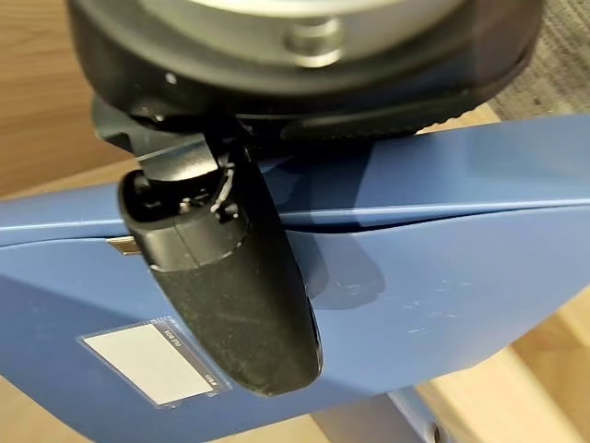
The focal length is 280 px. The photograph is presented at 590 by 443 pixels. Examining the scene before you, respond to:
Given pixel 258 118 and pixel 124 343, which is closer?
pixel 258 118

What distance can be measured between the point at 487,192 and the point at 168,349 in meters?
0.149

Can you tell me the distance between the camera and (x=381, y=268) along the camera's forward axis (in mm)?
99

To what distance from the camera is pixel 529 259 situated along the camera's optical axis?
3.89 inches

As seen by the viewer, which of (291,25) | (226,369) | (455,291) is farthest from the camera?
(455,291)

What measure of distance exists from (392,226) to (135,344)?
129 millimetres

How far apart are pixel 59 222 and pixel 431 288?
0.436 ft

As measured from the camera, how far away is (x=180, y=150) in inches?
2.33

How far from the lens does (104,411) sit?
0.577 ft

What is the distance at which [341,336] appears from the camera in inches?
5.36

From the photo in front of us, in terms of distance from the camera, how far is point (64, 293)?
0.109 m

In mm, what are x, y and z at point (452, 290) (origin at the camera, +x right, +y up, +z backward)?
(64, -24, -114)

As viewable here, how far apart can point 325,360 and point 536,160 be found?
0.128m

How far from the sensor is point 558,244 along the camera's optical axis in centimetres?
9.0

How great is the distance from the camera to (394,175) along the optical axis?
0.282 ft

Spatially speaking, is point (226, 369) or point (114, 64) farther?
point (226, 369)

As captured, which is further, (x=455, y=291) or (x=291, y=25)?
(x=455, y=291)

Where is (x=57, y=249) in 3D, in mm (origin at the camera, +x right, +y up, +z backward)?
(-80, -6, -93)

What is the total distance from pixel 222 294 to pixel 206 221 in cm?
1.8

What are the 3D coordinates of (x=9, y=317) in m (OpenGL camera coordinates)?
(-0.123, -0.037, -0.118)

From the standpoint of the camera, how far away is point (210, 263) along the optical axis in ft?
0.182

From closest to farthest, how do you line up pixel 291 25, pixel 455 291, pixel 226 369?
pixel 291 25
pixel 226 369
pixel 455 291

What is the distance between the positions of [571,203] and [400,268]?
0.164 feet
